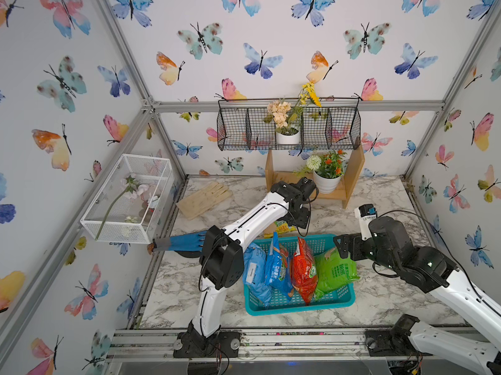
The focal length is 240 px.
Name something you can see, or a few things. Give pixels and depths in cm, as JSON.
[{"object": "pink artificial flower stem", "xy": [133, 188], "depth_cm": 76.1}]
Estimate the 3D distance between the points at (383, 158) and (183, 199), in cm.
98.5
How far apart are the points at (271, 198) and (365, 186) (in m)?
0.740
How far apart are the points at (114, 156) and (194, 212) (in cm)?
41.1
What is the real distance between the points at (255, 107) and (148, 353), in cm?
93.5
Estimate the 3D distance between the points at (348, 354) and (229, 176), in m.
0.945
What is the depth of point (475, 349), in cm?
50.5
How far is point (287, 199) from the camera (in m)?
0.614
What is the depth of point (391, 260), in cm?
52.8
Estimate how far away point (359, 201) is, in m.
1.139
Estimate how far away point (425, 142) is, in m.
1.080
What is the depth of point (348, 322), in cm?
80.1
